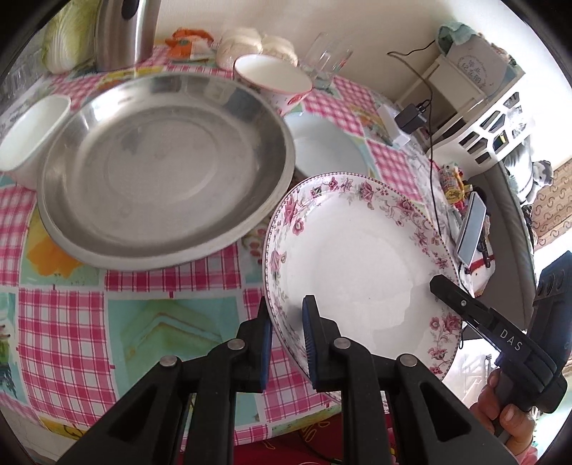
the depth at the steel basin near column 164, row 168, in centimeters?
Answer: Estimated at 16.4 centimeters.
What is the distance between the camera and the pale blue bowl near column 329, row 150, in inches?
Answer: I'd say 9.9 inches.
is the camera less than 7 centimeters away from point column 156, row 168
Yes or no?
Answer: no
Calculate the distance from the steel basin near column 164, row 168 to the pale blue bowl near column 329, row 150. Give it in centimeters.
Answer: The distance is about 19.0 centimeters.
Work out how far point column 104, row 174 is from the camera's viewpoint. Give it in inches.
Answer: The camera is 5.3 inches from point column 104, row 174.
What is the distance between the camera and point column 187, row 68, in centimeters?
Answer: Looks like 25.5 centimeters.
